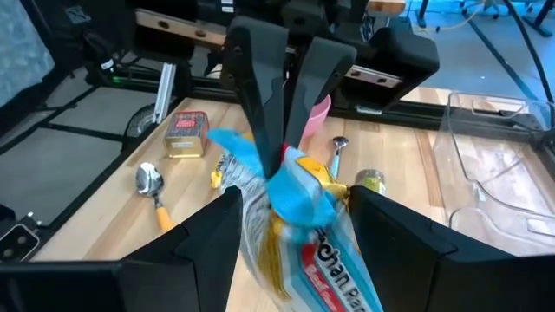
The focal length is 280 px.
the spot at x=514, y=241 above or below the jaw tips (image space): below
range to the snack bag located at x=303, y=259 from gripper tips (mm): 24
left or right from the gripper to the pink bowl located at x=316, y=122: right
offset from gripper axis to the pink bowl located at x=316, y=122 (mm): 60 right / 69 down
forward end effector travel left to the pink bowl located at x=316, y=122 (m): 0.395
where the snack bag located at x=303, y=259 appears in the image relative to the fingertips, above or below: below
